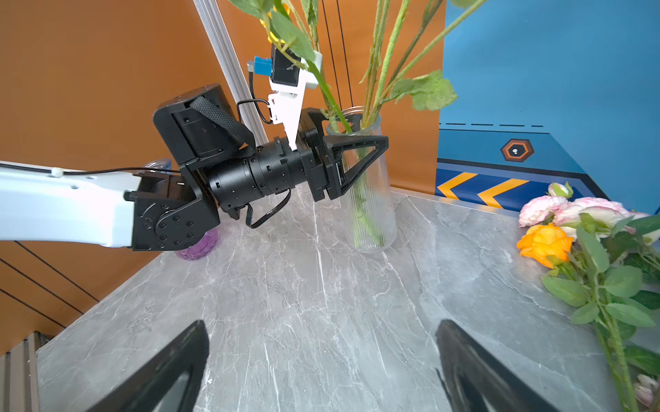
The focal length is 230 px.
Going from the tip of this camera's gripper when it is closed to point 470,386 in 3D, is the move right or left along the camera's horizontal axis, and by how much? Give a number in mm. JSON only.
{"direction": "right", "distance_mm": 51}

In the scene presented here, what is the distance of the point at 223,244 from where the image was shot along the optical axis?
59.6cm

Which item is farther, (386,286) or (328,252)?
(328,252)

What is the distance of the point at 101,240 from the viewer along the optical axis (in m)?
0.216

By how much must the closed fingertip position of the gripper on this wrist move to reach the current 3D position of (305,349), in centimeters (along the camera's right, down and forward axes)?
(-2.5, 16.8, 26.3)

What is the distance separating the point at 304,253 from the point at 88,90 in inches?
23.28

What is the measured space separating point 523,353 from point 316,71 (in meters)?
0.396

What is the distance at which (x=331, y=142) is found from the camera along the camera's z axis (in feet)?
0.804

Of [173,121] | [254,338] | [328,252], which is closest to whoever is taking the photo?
[173,121]

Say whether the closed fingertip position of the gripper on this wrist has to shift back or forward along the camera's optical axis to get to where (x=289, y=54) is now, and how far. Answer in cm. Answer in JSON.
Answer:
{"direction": "forward", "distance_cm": 10.9}

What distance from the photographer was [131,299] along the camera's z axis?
52.9 centimetres

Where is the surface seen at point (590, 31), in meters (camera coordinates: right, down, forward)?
(0.353, -0.207, 0.304)

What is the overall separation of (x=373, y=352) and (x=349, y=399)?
0.062m

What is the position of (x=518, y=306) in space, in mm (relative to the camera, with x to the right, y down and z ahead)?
(283, 145, 333)

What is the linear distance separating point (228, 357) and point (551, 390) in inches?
16.94

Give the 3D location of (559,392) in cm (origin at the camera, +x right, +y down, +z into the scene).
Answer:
(26.6, 20.3, 25.9)

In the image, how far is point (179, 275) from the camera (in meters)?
0.551

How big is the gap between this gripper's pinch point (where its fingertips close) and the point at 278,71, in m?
0.206

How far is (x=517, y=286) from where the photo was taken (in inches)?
13.87

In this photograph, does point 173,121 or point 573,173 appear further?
point 573,173

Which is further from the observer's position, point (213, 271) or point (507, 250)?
point (213, 271)

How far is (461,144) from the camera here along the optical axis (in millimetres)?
477

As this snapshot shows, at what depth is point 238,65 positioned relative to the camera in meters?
0.737

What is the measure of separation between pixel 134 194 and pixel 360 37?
0.478 metres

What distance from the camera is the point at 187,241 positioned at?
0.247 meters

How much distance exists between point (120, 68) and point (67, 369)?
603mm

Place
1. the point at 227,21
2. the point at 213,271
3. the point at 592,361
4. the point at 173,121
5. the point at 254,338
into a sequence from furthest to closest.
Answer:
1. the point at 227,21
2. the point at 213,271
3. the point at 254,338
4. the point at 592,361
5. the point at 173,121
